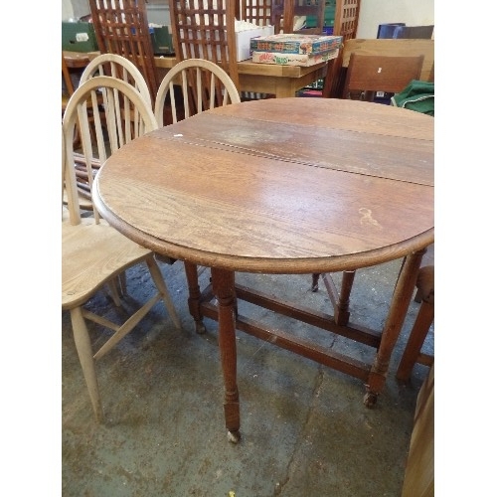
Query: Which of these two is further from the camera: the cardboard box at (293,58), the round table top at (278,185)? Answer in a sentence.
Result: The cardboard box sits farther back.
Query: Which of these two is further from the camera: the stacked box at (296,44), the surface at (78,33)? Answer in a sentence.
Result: The surface at (78,33) sits farther back.
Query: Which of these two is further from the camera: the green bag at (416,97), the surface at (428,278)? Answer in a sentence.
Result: The green bag at (416,97) sits farther back.
